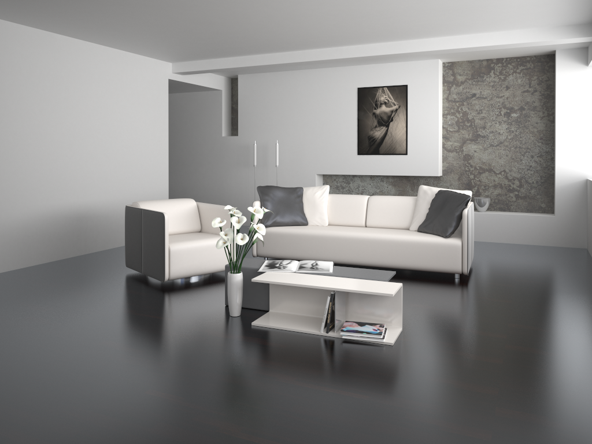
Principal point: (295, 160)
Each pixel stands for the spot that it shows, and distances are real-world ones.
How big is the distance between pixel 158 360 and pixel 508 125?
5741 mm

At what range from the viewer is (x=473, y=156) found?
7.16 m

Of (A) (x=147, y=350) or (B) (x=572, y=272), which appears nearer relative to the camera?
(A) (x=147, y=350)

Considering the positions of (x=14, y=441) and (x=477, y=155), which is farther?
(x=477, y=155)

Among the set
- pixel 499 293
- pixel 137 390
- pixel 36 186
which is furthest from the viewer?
pixel 36 186

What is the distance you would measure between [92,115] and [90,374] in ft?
13.1

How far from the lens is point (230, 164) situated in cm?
853

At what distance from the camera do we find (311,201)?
5819 mm

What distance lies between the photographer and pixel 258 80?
27.2 feet

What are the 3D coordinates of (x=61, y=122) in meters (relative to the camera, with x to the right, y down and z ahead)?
(-2.61, -0.43, 5.66)

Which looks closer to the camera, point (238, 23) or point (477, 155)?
point (238, 23)

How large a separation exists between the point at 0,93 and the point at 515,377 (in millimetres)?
5026

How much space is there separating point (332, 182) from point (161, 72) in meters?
3.08

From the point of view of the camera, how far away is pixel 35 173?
5.37 meters

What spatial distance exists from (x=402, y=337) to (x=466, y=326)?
514mm

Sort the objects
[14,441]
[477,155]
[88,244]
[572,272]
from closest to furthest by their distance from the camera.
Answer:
[14,441] < [572,272] < [88,244] < [477,155]

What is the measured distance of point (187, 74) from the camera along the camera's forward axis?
7710mm

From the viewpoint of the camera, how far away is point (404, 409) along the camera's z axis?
91.2 inches

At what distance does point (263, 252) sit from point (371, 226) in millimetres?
1211

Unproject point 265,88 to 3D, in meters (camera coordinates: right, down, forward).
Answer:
(-0.50, -1.17, 8.25)

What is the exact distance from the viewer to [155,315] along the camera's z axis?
369 cm

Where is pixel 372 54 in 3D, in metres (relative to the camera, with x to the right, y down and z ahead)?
(0.91, -1.28, 6.12)

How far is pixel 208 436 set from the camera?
2093 millimetres
